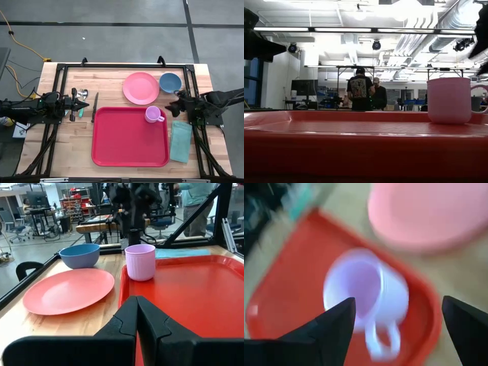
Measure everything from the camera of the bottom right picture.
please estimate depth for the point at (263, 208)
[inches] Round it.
~25 in
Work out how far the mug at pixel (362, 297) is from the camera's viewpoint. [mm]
~238 mm
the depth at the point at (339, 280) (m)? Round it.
~0.22 m
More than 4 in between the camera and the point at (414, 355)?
yes
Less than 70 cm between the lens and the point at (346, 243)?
yes
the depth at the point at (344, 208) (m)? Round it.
~0.40 m
